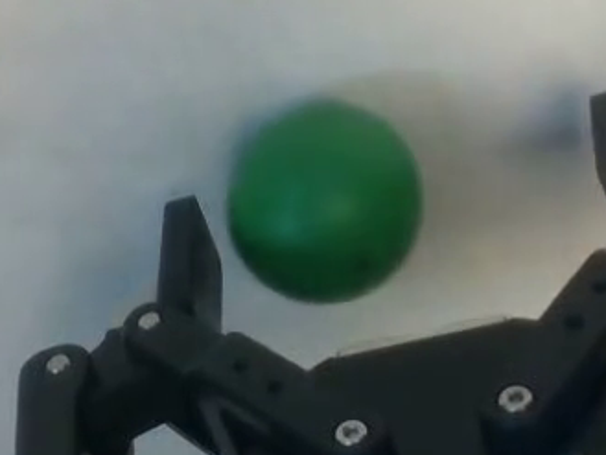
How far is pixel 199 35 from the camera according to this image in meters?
0.24

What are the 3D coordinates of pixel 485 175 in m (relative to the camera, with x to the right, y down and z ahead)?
(0.042, -0.012, 0.266)

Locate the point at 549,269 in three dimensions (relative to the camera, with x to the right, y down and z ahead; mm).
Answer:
(61, 11, 281)

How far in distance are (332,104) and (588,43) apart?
0.06 meters

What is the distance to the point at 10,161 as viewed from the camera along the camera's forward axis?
0.26 meters

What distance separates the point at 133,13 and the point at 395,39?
0.06m

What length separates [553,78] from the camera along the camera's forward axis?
0.823 ft

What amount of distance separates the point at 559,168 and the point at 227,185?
0.08 metres

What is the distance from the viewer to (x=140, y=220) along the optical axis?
0.897 ft

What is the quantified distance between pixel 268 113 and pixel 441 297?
6.9cm

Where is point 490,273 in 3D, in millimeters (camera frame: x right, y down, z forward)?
(47, 12, 282)

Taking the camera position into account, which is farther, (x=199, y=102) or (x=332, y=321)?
(x=332, y=321)

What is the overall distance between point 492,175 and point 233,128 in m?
0.06

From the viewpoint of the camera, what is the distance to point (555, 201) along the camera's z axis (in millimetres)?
269

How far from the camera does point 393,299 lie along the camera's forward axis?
0.29 metres

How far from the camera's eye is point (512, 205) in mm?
270

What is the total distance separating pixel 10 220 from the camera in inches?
10.79

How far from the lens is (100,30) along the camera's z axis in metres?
0.24

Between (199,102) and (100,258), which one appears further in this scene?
(100,258)

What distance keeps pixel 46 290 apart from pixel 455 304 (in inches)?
4.15
